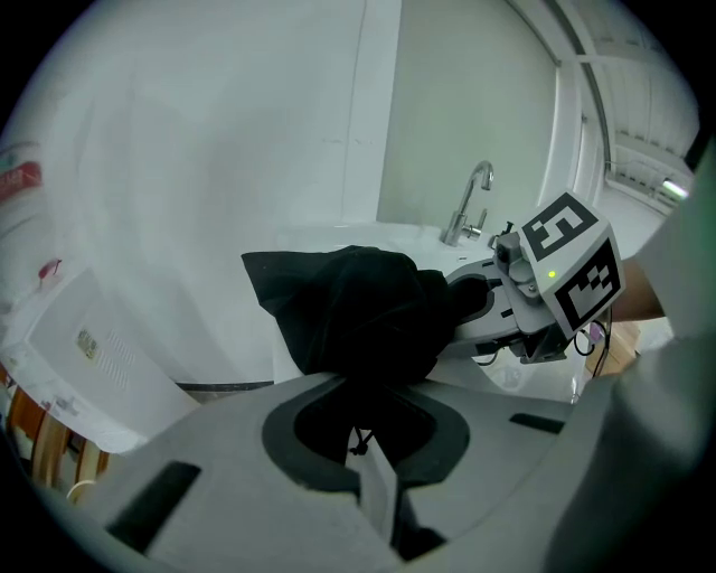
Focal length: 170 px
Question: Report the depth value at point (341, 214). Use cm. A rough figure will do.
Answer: Approx. 40 centimetres.

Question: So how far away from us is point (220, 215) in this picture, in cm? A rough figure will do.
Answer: Approx. 31 centimetres.

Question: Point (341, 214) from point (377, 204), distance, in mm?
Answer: Approx. 98 millimetres.

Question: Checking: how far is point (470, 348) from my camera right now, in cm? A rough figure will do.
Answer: Approx. 13 centimetres.

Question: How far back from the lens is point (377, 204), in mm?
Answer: Approx. 413 millimetres.

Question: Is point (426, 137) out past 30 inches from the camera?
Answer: No.

